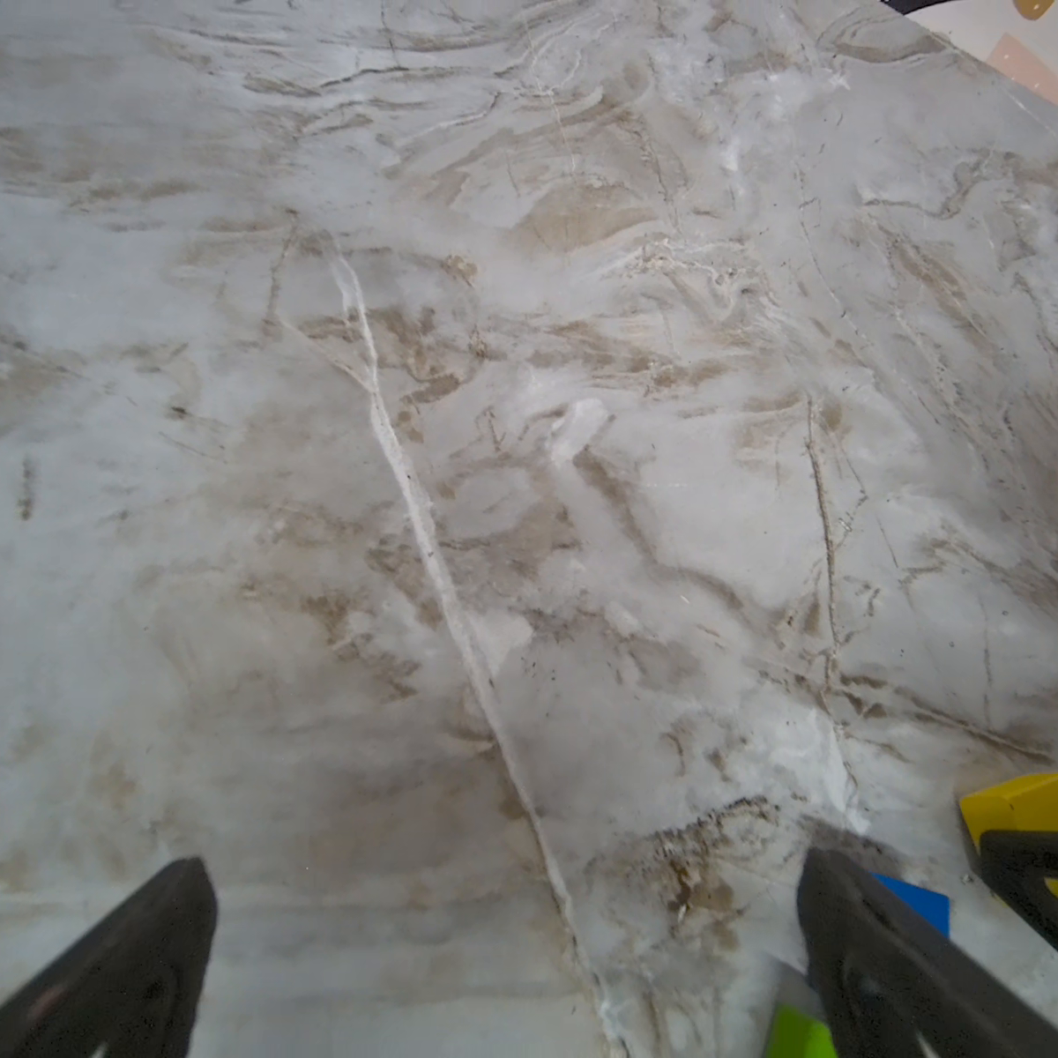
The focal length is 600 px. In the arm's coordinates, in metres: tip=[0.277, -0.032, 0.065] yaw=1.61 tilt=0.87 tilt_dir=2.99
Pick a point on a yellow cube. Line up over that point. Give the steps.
Yellow cube: at (1035, 802)
Spot straight below the gripper: (454, 870)
Offset right in the picture: about 0.167 m
Offset up in the picture: about 0.013 m
Picture right, in the arm's axes = (cos(yaw), sin(yaw)) = (cos(1.61), sin(1.61)) = (-0.039, 0.999)
Picture up, in the arm's axes = (-sin(yaw), cos(yaw)) = (-0.999, -0.039)
Move = offset right * picture right + offset up * picture up = 0.167 * (-0.039, 0.999) + 0.013 * (-0.999, -0.039) = (-0.019, 0.166) m
New position = tip + move = (0.277, -0.032) + (-0.019, 0.166) = (0.258, 0.134) m
Distance to move = sqrt((-0.019)^2 + 0.166^2) = 0.167 m
Already lined up (within 0.02 m)? 0.167 >= 0.02, so no
